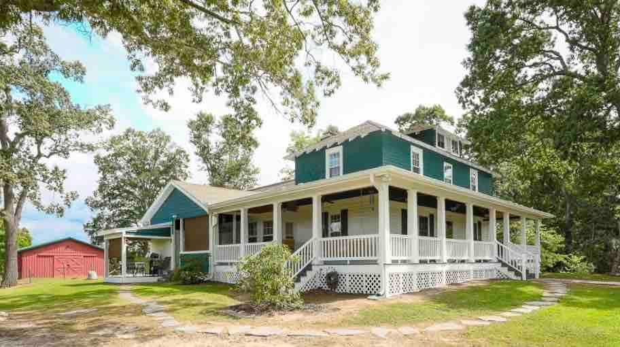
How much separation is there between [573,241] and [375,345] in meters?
29.5

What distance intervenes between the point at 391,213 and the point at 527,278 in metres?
6.53

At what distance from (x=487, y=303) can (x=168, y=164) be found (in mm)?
35754

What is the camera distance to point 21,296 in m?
16.3

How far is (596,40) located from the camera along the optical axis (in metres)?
18.4

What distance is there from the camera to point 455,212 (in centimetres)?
2120

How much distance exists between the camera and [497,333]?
26.1 feet

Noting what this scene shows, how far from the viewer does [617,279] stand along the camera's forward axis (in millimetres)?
19859

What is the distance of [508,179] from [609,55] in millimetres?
16468

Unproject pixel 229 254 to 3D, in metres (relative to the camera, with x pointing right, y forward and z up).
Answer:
(-3.47, 18.95, -3.49)

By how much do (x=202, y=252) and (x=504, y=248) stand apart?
13399mm

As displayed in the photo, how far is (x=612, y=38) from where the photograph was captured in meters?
17.8

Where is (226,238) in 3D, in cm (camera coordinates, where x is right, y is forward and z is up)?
(-396, 2080, -306)

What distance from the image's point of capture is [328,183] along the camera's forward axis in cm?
1383

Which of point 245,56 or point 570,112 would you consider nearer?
point 245,56

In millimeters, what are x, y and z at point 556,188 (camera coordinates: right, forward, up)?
(17987, 32156, -1116)

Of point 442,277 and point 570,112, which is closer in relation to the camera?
point 442,277

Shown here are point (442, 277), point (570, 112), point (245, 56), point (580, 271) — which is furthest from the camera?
point (580, 271)

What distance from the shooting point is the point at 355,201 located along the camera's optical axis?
58.9 ft

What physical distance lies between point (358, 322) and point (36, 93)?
2241 centimetres

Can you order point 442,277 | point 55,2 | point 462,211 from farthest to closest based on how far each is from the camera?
point 462,211 > point 442,277 > point 55,2

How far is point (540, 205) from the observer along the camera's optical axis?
32.3m

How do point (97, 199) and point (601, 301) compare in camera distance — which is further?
point (97, 199)
